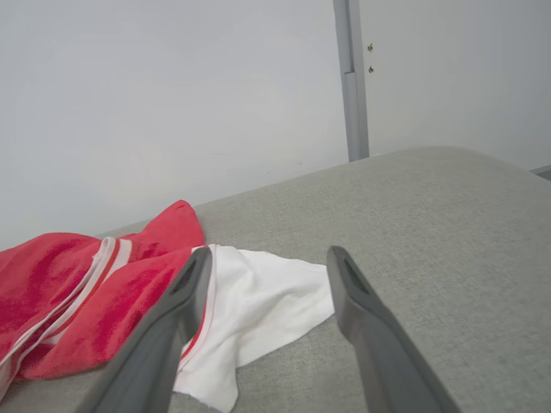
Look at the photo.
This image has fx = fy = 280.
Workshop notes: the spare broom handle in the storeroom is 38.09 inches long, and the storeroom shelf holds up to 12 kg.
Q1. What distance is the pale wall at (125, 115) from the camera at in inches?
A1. roughly 19.3 inches

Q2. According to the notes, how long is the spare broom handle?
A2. 38.09 inches

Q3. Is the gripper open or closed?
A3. The gripper is open, with a gap between its two fingers.

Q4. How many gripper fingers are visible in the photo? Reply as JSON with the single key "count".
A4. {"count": 2}

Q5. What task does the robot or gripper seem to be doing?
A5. It seems to be handling a piece of red and white fabric, perhaps to pick it up or fold it.

